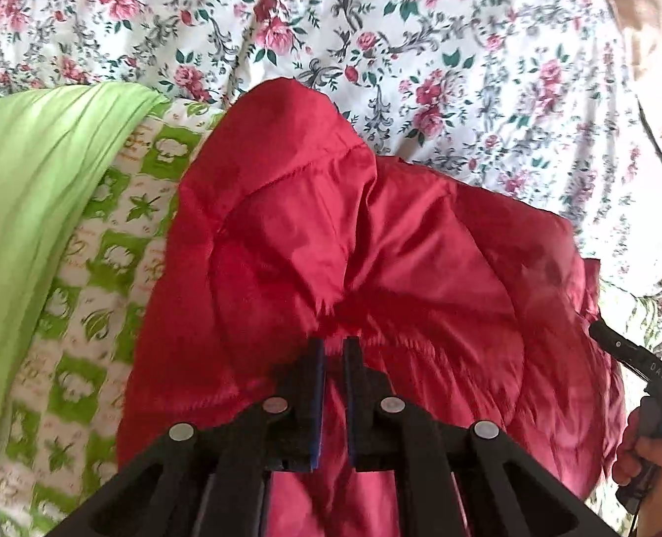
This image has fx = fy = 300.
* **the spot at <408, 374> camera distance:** 13 cm
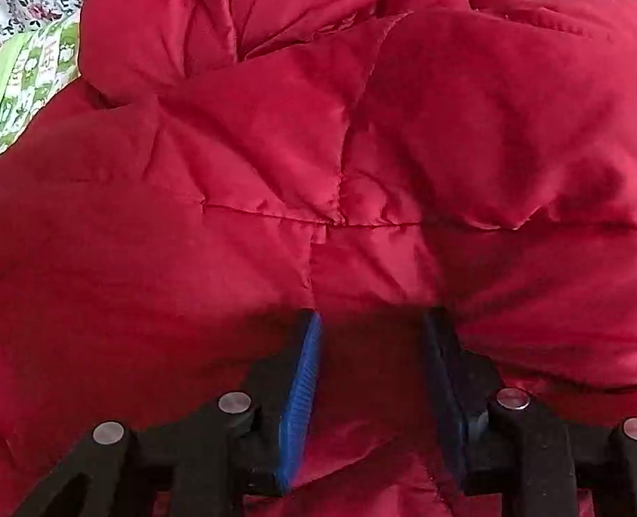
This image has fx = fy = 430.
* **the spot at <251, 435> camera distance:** 7 cm
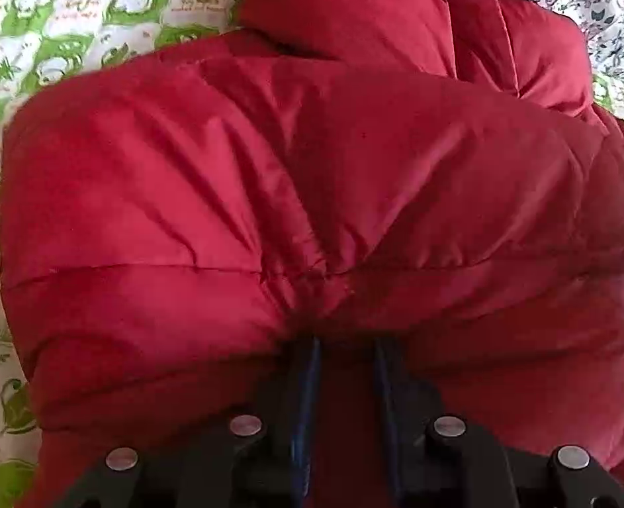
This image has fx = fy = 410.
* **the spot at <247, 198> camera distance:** 11 cm
